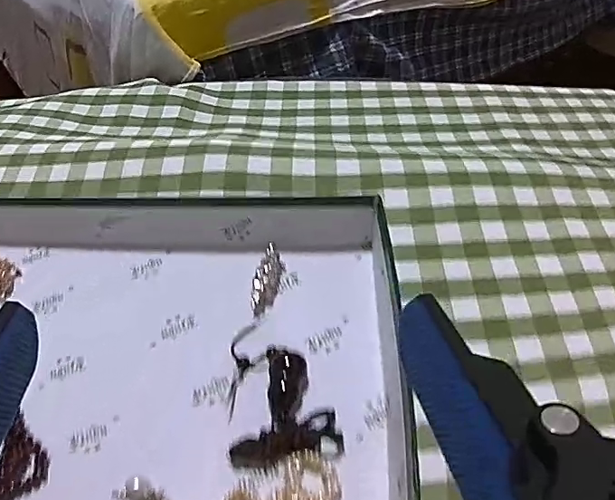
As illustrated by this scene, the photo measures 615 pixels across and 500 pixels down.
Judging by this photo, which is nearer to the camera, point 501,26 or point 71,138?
point 71,138

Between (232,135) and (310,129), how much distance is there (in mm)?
70

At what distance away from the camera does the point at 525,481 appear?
74mm

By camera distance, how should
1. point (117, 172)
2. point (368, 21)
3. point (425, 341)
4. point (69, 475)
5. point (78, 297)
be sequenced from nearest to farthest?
point (425, 341)
point (69, 475)
point (78, 297)
point (117, 172)
point (368, 21)

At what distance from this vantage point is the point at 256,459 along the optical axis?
21.9 centimetres

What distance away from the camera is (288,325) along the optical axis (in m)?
0.276

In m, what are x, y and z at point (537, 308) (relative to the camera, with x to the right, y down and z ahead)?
(0.125, 0.034, 0.282)

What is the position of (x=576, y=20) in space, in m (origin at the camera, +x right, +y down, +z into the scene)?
(0.596, -0.455, 1.013)

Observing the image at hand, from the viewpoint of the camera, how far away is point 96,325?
0.897 ft

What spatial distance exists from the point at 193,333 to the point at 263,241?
7.0 centimetres

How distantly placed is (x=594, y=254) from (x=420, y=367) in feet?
0.827

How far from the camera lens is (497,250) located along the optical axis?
0.315 metres

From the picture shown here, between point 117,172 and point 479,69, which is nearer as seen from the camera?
point 117,172

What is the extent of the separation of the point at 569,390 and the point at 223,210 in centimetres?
20.5

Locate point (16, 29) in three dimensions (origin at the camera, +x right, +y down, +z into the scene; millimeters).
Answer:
(-584, -439, 946)

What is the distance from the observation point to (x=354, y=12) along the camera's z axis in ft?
2.001

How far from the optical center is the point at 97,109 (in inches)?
18.02

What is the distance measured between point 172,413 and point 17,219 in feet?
0.528

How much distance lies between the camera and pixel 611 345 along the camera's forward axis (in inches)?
10.20

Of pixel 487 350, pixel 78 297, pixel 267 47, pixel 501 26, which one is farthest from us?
pixel 501 26

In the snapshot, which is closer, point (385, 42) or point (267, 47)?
point (267, 47)

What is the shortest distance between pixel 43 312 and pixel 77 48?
509 millimetres

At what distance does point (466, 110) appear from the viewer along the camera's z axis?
1.545ft
